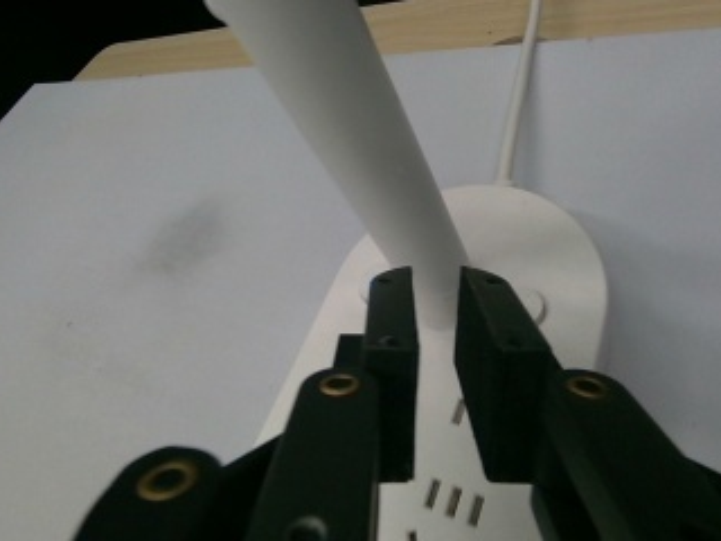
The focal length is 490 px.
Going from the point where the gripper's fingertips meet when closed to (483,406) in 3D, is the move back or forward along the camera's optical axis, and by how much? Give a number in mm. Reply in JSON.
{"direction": "back", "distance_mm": 33}

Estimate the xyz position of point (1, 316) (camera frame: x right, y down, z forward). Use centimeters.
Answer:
(-24.0, 3.1, 33.7)

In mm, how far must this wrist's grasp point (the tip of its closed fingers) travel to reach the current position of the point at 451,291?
25

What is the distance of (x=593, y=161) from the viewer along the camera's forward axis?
0.202 metres

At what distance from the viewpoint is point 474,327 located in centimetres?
8.6

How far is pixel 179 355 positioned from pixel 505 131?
0.620ft

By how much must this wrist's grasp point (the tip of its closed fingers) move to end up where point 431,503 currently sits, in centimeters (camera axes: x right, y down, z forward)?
(0.5, 5.6, 1.9)

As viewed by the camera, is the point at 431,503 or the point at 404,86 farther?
the point at 404,86

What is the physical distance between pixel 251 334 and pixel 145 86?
31.9 cm

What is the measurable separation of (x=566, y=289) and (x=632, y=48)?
5.89 inches

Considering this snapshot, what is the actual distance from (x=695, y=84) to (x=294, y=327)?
0.202 m

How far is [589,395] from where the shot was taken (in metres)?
0.065

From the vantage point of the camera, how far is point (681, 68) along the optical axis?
0.206m

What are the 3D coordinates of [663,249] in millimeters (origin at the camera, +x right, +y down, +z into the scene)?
(109, -8, 170)

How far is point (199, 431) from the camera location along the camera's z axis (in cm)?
21.5

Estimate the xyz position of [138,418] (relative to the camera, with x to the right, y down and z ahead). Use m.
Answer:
(-0.104, 0.069, 0.235)

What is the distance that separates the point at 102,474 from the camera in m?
0.225

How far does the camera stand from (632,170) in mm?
192

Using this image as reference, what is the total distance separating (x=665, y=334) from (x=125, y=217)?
321 millimetres

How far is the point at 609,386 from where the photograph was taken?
2.61 inches

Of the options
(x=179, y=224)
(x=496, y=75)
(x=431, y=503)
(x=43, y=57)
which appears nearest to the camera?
(x=431, y=503)

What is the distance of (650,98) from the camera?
20.5cm

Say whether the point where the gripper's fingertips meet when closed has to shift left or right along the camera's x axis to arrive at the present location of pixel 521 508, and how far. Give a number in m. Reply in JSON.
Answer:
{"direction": "right", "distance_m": 0.026}

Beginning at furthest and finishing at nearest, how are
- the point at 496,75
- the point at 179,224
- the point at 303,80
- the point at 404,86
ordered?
the point at 179,224
the point at 404,86
the point at 496,75
the point at 303,80

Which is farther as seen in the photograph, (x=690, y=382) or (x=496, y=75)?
(x=496, y=75)

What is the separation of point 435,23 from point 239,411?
256 millimetres
